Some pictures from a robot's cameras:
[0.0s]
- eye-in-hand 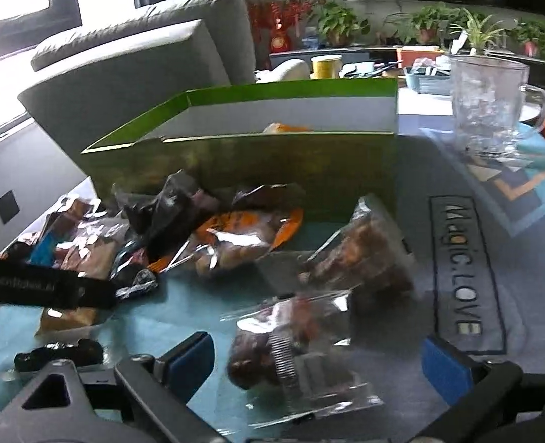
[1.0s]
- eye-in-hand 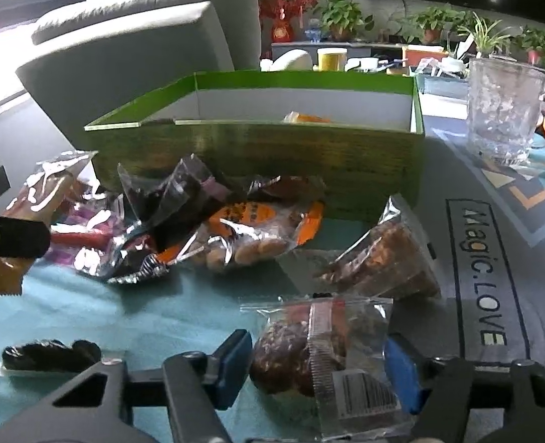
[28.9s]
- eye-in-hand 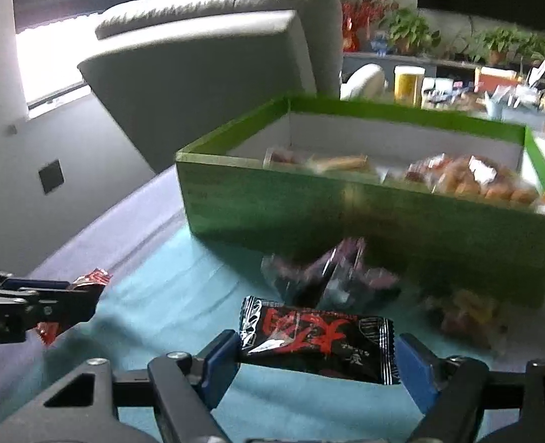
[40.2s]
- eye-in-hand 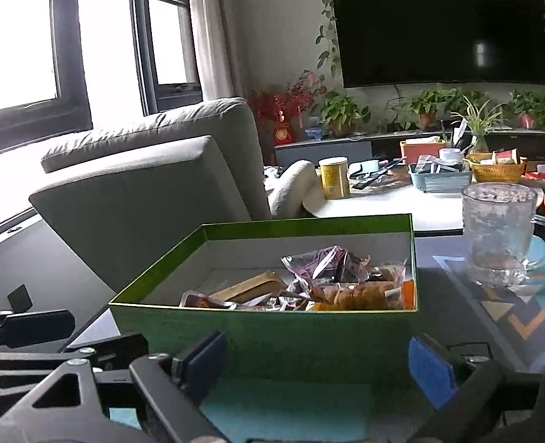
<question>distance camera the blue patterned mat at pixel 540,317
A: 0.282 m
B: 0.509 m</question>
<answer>A</answer>
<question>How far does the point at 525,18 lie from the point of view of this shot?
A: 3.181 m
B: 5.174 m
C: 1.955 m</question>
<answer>C</answer>
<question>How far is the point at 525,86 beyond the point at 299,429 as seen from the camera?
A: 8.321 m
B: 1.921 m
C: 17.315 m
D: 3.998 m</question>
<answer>B</answer>
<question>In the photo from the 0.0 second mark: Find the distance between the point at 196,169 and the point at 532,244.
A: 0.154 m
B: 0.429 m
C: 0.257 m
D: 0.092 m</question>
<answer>C</answer>
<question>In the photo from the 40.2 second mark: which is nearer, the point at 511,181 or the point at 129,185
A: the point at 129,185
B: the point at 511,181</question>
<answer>A</answer>
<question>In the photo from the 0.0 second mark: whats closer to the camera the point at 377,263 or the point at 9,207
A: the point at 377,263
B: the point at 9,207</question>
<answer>A</answer>
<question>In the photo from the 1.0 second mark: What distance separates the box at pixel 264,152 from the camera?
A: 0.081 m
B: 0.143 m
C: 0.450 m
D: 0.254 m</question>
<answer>D</answer>
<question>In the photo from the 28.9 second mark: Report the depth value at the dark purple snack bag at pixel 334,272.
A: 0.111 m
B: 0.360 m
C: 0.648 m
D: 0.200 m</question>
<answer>D</answer>
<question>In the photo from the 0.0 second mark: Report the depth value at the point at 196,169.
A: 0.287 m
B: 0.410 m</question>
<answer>A</answer>
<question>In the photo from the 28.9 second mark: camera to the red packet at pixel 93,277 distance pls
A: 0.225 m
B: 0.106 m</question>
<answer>A</answer>
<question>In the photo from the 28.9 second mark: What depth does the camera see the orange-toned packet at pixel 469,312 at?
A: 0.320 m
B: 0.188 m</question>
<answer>B</answer>
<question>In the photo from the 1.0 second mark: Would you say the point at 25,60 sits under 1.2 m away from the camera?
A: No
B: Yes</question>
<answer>B</answer>
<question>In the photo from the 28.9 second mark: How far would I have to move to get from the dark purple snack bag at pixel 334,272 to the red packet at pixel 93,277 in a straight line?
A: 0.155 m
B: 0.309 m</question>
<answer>A</answer>
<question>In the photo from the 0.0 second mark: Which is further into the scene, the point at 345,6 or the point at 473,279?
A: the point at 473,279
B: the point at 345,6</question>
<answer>B</answer>
